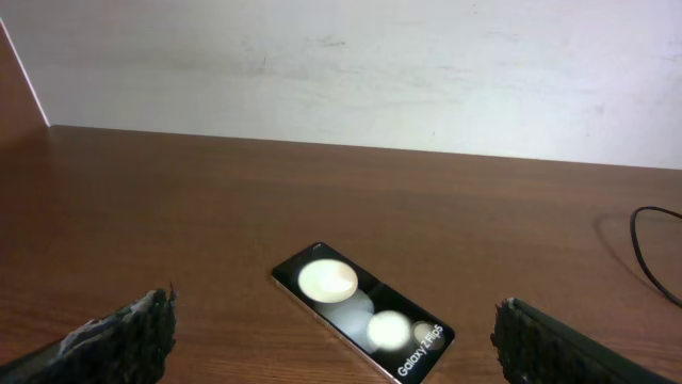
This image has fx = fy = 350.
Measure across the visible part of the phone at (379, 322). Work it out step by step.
Real size ≈ 16.6 cm
Edges: (292, 256), (434, 364)
Size in pixels = √((434 - 292)² + (364 - 256)²) = 178 px
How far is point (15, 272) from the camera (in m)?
0.33
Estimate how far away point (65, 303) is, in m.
0.30
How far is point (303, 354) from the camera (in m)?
0.27
